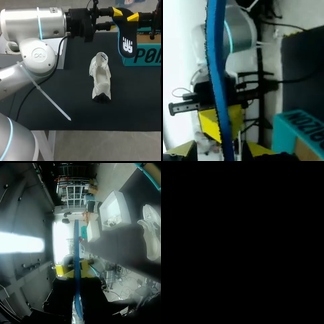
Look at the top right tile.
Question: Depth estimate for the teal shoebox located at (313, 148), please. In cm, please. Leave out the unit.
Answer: 38.1

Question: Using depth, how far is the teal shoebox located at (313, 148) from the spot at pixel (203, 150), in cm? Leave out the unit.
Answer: 347.7

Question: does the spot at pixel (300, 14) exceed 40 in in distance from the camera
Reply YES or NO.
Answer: YES

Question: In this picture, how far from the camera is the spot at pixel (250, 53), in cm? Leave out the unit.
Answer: 313.8

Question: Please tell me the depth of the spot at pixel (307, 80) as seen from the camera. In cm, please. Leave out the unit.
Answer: 64.3

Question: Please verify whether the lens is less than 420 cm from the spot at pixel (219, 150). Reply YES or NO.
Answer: YES

